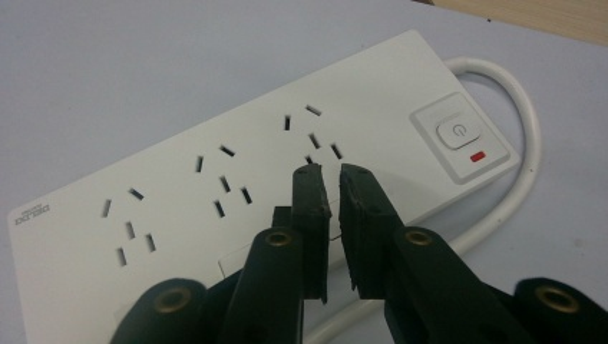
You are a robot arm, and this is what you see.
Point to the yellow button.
I can't tell, because I don't see any yellow button.

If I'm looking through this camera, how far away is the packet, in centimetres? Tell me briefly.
I don't see the packet anywhere in the frame.

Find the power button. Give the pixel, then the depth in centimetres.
459,132, 13.5 centimetres

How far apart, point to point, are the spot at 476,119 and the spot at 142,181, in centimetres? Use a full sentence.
The vector from the spot at 476,119 to the spot at 142,181 has a length of 15.1 centimetres.

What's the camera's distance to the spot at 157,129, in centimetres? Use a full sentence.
In this image, the depth of the spot at 157,129 is roughly 17.6 centimetres.

